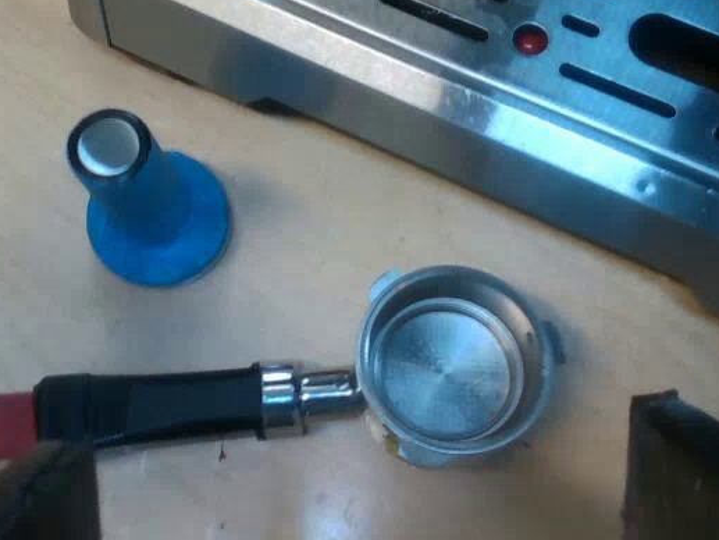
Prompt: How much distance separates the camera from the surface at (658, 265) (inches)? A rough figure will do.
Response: ~11 in.

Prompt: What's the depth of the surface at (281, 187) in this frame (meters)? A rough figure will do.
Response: ~0.31 m.

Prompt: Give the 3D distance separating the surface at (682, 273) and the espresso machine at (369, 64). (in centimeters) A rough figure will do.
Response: ~12 cm.

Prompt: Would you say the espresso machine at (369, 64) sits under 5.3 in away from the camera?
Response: No.

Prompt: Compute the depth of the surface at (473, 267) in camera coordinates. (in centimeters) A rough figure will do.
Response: ~30 cm.

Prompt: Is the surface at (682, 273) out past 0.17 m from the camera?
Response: Yes.

